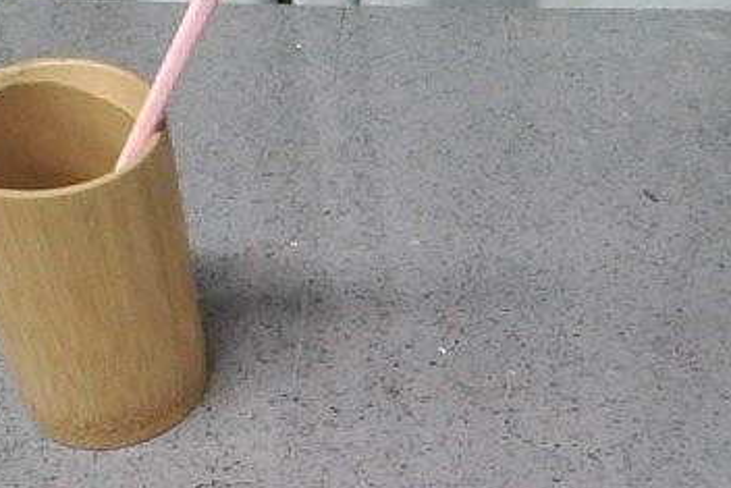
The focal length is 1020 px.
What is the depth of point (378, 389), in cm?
43.0
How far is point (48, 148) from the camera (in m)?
0.383
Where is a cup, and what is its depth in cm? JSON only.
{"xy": [79, 258], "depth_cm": 33.2}
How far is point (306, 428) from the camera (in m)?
0.415
